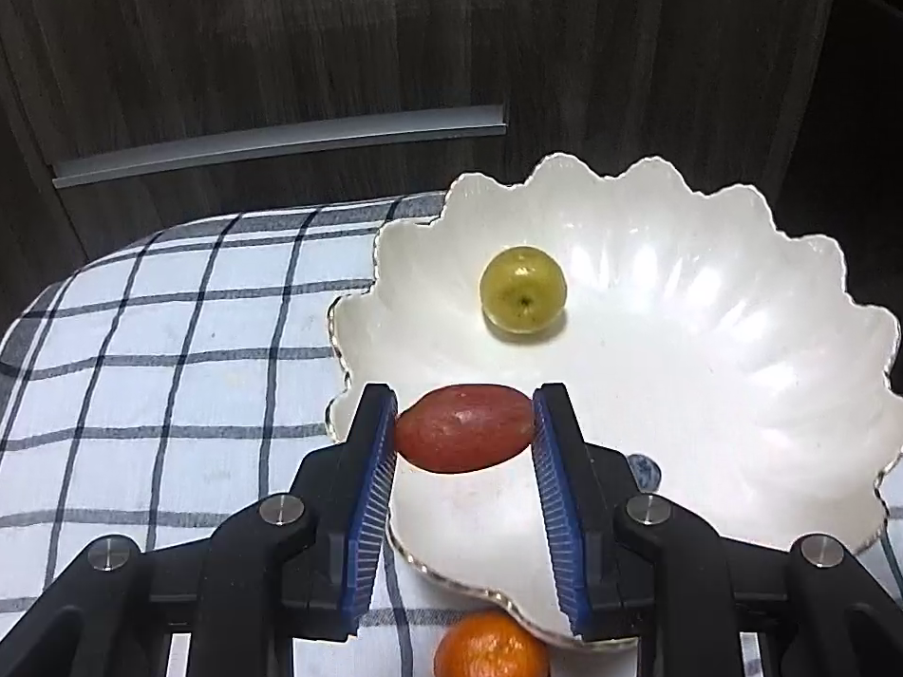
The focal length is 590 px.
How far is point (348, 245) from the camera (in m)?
0.402
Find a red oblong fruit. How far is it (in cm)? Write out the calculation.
Location: (464, 428)
Opposite edges: (464, 385), (464, 473)
Apparent size = 473 - 385 = 88 px
Real size ≈ 1.8 cm
Depth = focal length · real size / apparent size = 590 · 1.8 / 88 = 12.1 cm
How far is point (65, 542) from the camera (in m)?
0.226
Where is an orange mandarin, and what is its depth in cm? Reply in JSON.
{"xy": [490, 662], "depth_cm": 17.7}
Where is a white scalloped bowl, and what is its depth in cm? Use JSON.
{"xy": [832, 328], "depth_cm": 27.5}
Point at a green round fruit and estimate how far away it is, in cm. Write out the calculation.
Location: (523, 305)
Opposite edges: (521, 246), (526, 339)
Apparent size = √((526 - 521)² + (339 - 246)²) = 93 px
Real size ≈ 5.1 cm
Depth = focal length · real size / apparent size = 590 · 5.1 / 93 = 32.4 cm
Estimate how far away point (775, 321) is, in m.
0.306
